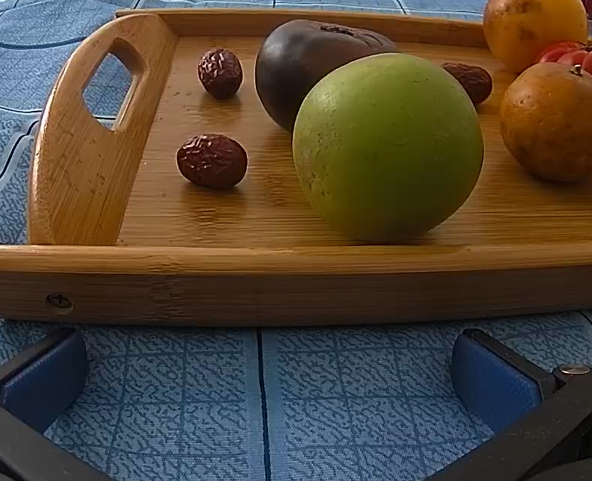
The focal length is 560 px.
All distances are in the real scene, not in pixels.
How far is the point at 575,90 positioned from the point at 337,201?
0.118 metres

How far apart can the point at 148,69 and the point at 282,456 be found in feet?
0.710

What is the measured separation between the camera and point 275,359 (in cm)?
15.3

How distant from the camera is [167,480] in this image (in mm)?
120

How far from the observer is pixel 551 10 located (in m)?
0.282

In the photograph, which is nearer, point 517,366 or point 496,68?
point 517,366

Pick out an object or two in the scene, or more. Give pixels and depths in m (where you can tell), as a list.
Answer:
- dark purple fruit (314, 65)
- wooden tray (140, 288): 0.148 m
- red tomato (586, 61)
- large green fruit (387, 148): 0.154 m
- brown-orange fruit (557, 121): 0.203 m

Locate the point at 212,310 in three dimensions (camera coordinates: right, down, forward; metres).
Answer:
(-0.023, 0.019, 0.154)

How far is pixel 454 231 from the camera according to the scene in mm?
197

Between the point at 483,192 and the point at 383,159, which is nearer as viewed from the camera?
the point at 383,159

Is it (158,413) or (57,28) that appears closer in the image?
(158,413)

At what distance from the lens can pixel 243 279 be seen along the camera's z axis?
0.147 metres

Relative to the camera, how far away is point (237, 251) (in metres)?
0.149

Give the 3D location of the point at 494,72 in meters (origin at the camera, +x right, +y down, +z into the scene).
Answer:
(0.124, -0.102, 0.324)

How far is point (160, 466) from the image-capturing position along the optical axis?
0.123 m

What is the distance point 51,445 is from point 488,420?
0.094 metres

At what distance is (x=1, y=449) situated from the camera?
69 millimetres
